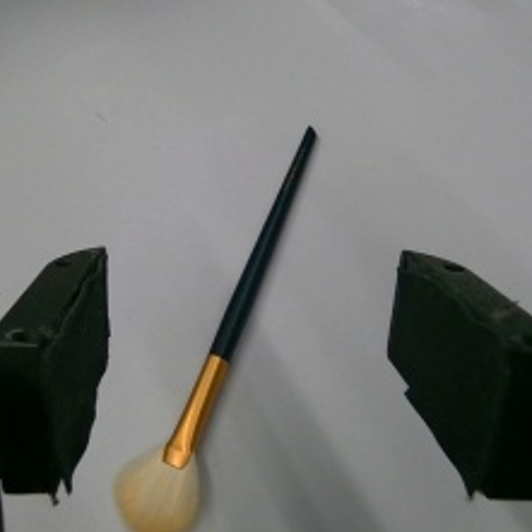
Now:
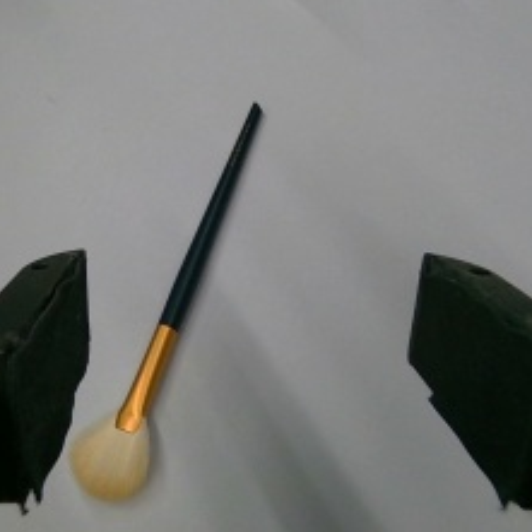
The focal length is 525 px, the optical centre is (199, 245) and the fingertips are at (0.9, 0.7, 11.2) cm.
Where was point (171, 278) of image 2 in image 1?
[223, 306]
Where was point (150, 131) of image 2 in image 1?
[201, 152]
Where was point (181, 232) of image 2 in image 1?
[232, 257]
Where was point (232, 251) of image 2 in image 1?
[284, 280]
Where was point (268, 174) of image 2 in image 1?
[322, 201]
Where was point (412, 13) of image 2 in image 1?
[472, 38]
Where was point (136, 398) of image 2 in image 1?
[184, 432]
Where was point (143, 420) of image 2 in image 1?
[191, 455]
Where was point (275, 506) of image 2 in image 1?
out of view
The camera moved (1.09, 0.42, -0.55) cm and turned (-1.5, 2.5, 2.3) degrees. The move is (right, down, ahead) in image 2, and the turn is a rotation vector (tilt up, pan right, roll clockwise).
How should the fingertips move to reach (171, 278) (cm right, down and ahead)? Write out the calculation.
Same point in image 1: (223, 306)
Lens distortion: small
With the camera's turn undone = (223, 306) rotated by (1.5, -2.5, -2.3) degrees = (202, 292)
Shift in x = 202 - 171 = 31 px
Pixels from centre = 202 - 199 = 3 px
Depth = (focal length * move right - pixels from centre * move ahead) / shift = (525 * 1.09 - 3 * (-0.55)) / 31 = (572.25 - (-1.65)) / 31 = 573.9 / 31 = 18.5 cm
Right of the camera = (x - centre x) * depth / focal length = (171 - 199) * 18.5 / 525 = -1.0 cm
Down from the camera = (y - centre y) * depth / focal length = (278 - 245) * 18.5 / 525 = 1.2 cm
From the fingertips = (right, down, depth) - fingertips = (-1.0, 1.2, 18.5) - (0.9, 0.7, 11.2) = (-1.9, 0.5, 7.3) cm
Between the fingers? no
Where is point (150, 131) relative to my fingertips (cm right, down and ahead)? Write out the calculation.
Same point in image 1: (201, 152)
Lens distortion: small
With the camera's turn undone = (201, 152) rotated by (1.5, -2.5, -2.3) degrees = (174, 138)
Shift in x = 174 - 150 = 24 px
Pixels from centre = 174 - 199 = -25 px
Depth = (focal length * move right - pixels from centre * move ahead) / shift = (525 * 1.09 - (-25) * (-0.55)) / 24 = (572.25 - 13.75) / 24 = 558.5 / 24 = 23.3 cm
Right of the camera = (x - centre x) * depth / focal length = (150 - 199) * 23.3 / 525 = -2.2 cm
Down from the camera = (y - centre y) * depth / focal length = (131 - 245) * 23.3 / 525 = -5.1 cm
From the fingertips = (right, down, depth) - fingertips = (-2.2, -5.1, 23.3) - (0.9, 0.7, 11.2) = (-3.1, -5.8, 12.1) cm
Between the fingers? no
